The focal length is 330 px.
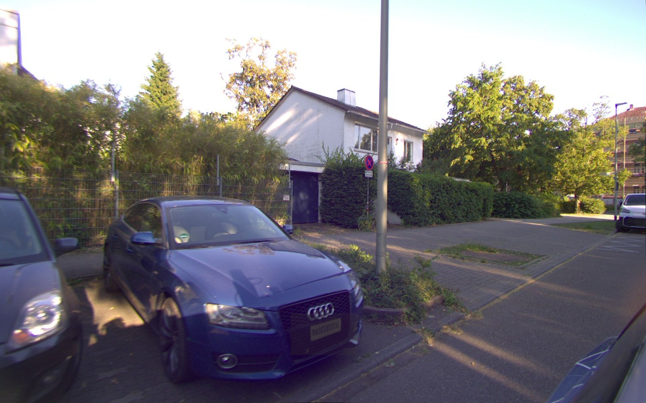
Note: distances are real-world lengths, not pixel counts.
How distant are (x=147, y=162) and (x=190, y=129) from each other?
4.47 ft

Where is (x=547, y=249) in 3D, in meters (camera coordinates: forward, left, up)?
(9.47, -6.50, -1.42)

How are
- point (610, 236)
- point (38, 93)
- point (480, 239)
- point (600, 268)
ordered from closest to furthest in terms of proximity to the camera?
point (38, 93)
point (600, 268)
point (480, 239)
point (610, 236)

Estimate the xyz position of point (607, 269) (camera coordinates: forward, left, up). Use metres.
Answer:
(7.04, -6.08, -1.46)

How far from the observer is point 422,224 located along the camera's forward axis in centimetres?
1546

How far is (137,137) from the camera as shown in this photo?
337 inches

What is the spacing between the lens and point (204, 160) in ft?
31.0

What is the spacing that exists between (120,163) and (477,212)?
1833 centimetres

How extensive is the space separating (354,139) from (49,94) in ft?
47.9

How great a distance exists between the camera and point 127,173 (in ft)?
25.9

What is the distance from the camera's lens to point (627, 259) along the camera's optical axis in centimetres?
823

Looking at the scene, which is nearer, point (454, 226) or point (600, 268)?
point (600, 268)

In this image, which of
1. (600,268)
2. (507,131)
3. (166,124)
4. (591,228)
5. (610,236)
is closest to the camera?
(600,268)

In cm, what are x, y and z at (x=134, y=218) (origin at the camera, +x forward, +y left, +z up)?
(446, 246, -27)

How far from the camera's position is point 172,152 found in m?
8.48

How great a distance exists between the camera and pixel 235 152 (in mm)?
10153

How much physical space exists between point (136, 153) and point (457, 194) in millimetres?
15484

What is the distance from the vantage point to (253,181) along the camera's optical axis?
1023cm

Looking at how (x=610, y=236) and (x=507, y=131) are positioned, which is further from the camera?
(x=507, y=131)

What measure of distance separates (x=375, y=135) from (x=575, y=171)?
2517 centimetres

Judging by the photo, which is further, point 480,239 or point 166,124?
point 480,239

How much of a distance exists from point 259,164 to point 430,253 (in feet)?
18.2

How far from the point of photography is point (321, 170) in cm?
1469
